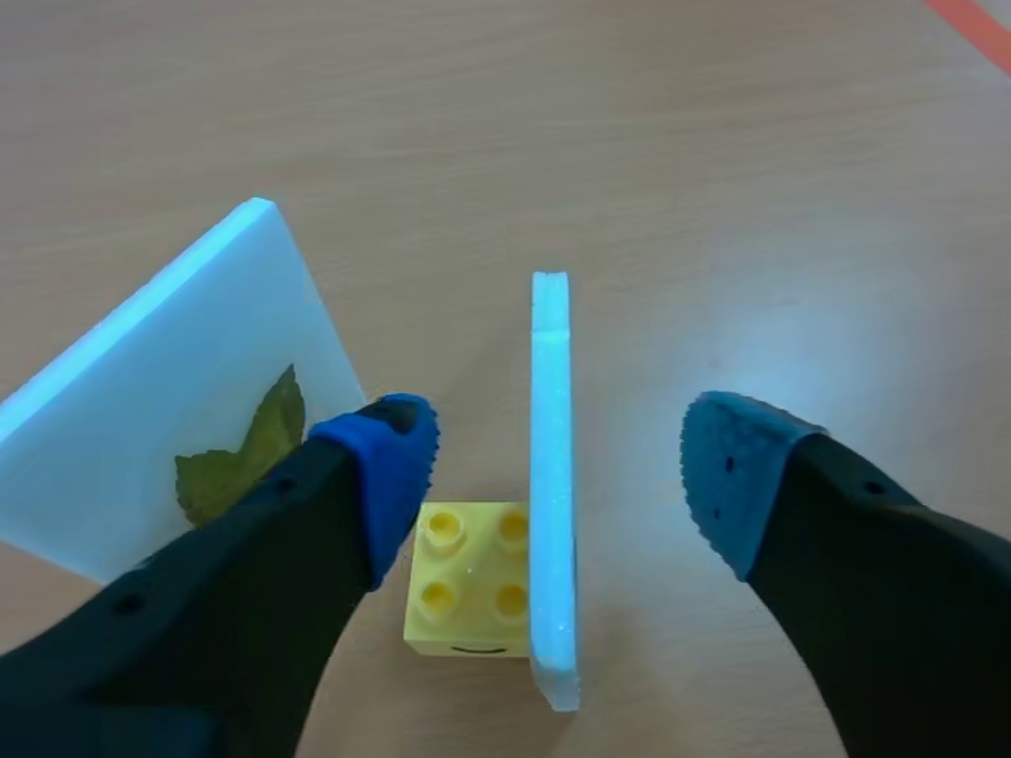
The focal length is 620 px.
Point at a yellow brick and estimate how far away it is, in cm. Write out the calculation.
Location: (468, 567)
Edge pixels: (466, 502), (466, 654)
Size in the image = 654 - 502 = 152 px
True size: about 3.3 cm
Distance = focal length * true size / size in the image = 620 * 3.3 / 152 = 13.5 cm
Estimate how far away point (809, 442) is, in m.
0.102
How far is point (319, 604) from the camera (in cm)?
10.0
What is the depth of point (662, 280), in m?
0.200
